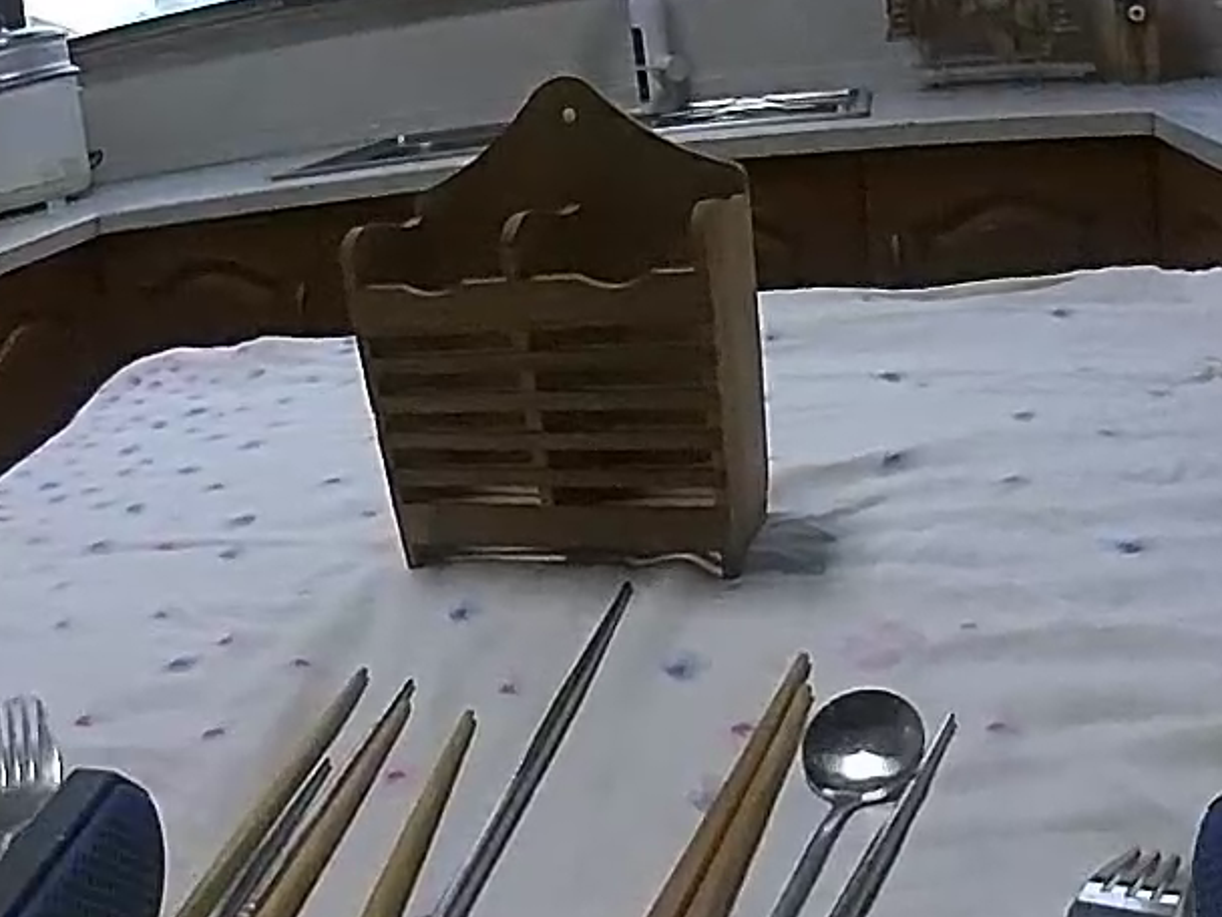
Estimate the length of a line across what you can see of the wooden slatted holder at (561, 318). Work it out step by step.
True size ≈ 19.4 cm
Opposite edges: (536, 90), (570, 558)
Size in pixels = √((570 - 536)² + (558 - 90)²) = 469 px
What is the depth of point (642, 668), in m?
0.410
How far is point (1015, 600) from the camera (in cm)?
41.9
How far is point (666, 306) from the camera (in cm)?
44.6
